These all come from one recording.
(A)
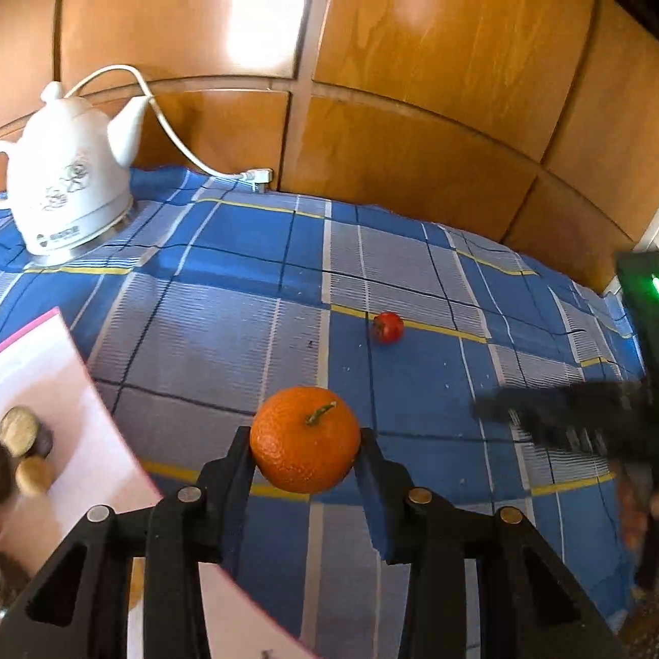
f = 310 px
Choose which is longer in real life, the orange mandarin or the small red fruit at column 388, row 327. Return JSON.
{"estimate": "orange mandarin"}

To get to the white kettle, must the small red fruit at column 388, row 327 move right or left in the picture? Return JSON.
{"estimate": "left"}

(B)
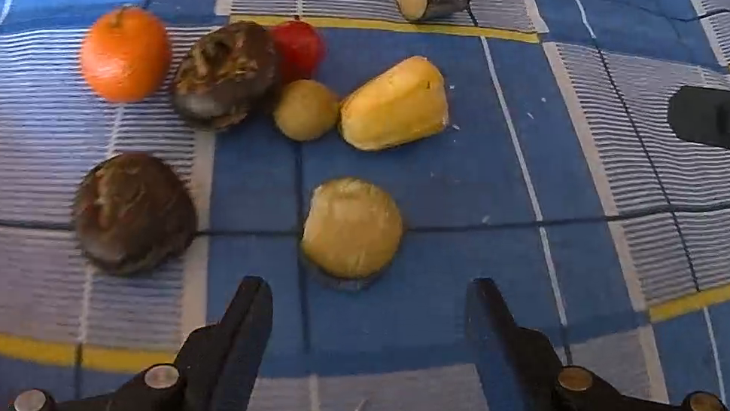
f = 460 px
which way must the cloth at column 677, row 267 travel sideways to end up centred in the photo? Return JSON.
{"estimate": "left"}

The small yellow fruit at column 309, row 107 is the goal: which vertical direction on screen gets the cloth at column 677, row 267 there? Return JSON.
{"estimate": "up"}

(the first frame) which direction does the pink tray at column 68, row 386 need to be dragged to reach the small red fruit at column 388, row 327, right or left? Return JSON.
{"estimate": "right"}

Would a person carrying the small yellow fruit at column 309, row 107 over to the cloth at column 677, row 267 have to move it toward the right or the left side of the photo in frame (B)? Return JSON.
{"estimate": "right"}

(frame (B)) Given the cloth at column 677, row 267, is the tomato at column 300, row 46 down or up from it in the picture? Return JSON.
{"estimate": "up"}

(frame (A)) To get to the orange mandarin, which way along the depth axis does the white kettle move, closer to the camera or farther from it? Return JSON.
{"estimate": "closer"}

